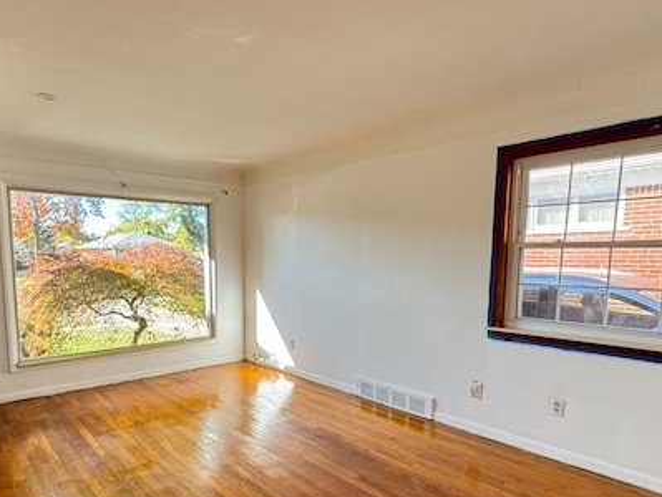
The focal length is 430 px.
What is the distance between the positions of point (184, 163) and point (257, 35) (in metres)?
2.74

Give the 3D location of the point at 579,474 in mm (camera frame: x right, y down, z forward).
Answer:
(1457, 1369, 2667)

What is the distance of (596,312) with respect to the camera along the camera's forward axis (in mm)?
2904

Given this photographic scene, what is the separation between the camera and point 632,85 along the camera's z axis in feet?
9.07

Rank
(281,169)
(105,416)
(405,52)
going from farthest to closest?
(281,169)
(105,416)
(405,52)

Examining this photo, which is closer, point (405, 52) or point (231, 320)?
point (405, 52)

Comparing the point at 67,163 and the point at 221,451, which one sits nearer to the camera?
the point at 221,451

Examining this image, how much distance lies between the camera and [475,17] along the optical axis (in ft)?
6.89

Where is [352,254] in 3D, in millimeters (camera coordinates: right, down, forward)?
(166, 82, 4052)

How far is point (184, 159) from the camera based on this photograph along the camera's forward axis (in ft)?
14.6

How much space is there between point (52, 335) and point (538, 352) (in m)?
4.03

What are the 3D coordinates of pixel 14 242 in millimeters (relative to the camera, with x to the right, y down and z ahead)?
(-2797, -54, 3448)

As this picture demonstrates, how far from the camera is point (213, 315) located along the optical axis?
4.88 metres

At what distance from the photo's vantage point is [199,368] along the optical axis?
4664 mm

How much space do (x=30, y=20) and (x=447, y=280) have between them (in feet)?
9.71

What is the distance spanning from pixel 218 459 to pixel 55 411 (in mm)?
1708

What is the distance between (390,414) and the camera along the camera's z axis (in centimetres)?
349

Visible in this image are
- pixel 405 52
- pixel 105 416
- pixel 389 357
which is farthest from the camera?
pixel 389 357

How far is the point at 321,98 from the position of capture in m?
2.97

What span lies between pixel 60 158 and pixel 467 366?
153 inches

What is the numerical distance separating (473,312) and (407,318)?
1.79 ft

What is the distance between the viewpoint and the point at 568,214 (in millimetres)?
3043
